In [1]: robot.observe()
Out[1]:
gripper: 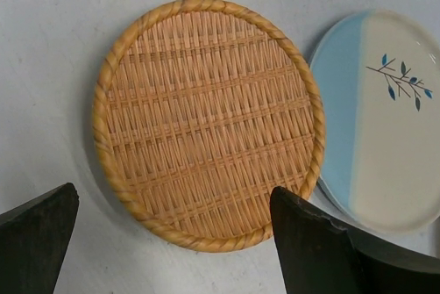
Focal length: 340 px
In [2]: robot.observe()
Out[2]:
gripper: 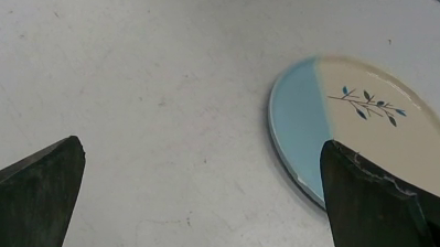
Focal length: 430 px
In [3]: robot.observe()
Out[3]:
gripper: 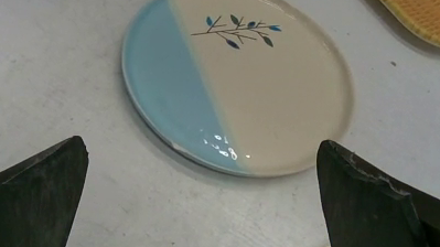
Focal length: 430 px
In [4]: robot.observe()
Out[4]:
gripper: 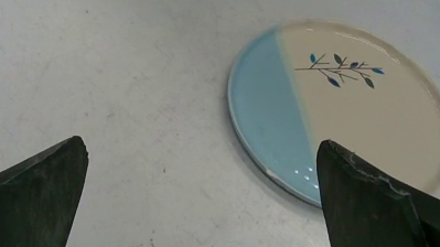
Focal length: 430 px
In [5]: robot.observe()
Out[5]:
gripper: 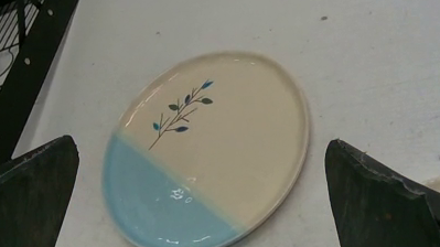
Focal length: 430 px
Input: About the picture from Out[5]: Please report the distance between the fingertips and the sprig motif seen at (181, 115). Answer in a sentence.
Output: Measured from the fingertips, the sprig motif seen at (181, 115) is 281 mm away.
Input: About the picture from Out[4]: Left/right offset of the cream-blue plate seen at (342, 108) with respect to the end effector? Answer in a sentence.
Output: Centering the tool tip on the cream-blue plate seen at (342, 108) calls for a sideways translation of 116 mm right.
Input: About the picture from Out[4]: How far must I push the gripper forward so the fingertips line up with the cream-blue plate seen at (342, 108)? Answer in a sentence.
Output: Along where the gripper points, the separation between its tips and the cream-blue plate seen at (342, 108) is 161 mm.
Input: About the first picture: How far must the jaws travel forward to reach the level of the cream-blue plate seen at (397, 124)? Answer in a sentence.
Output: Along the gripper's pointing direction, the cream-blue plate seen at (397, 124) lies ahead of the fingertips by 148 mm.
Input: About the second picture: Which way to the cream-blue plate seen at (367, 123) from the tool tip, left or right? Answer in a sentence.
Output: Relative to the end effector, the cream-blue plate seen at (367, 123) falls on the right.
